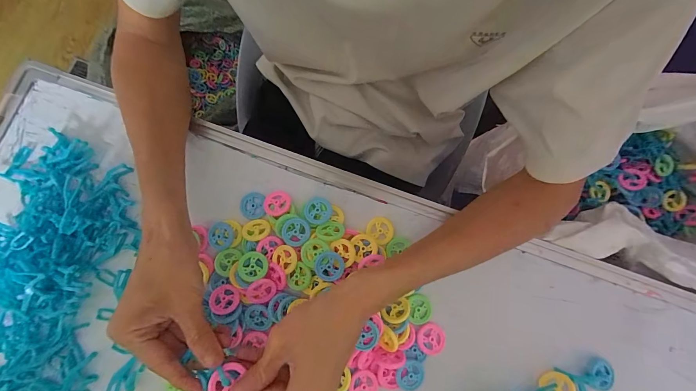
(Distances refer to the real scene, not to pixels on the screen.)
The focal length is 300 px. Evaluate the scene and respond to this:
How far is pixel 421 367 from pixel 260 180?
263 millimetres

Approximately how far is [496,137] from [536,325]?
0.260 metres

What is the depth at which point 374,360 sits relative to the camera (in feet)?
0.990

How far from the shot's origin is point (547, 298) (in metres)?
0.326

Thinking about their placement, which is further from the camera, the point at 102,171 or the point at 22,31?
the point at 22,31

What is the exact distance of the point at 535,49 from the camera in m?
0.223

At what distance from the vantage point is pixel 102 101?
35.9 centimetres

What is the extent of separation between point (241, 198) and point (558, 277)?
356 mm

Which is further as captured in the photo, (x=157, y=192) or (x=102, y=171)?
(x=102, y=171)

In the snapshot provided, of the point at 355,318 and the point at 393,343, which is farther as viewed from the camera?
the point at 393,343

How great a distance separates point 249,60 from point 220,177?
11.02 inches

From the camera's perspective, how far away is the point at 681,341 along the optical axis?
12.26 inches

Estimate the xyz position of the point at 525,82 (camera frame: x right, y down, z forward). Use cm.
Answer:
(15.1, -9.6, 25.7)

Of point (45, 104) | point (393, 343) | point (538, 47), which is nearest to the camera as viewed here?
point (538, 47)

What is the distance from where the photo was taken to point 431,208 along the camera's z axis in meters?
0.333

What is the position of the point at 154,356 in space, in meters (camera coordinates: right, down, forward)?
(-0.148, 0.124, 0.232)

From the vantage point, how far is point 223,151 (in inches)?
13.83

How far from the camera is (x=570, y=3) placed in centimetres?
19.5

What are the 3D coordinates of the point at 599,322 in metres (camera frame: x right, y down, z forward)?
(0.260, 0.131, 0.312)

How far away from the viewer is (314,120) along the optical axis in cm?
42.6

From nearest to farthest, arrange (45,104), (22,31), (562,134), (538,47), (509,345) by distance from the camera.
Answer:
(538,47) → (562,134) → (509,345) → (45,104) → (22,31)

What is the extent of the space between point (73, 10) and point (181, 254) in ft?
3.839

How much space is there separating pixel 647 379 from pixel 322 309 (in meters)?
0.346
